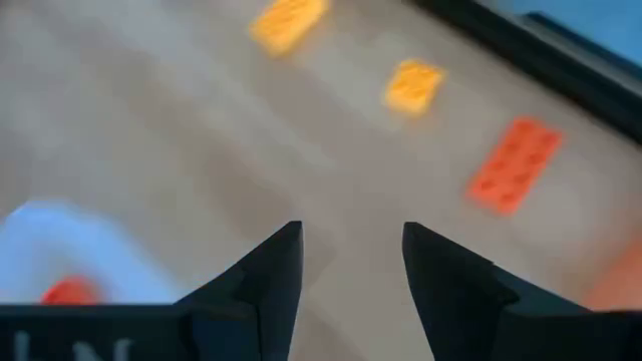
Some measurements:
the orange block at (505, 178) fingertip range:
7 inches
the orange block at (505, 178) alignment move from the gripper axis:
right 5 inches; down 1 inch
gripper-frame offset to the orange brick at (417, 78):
right 3 inches; up 2 inches; forward 7 inches
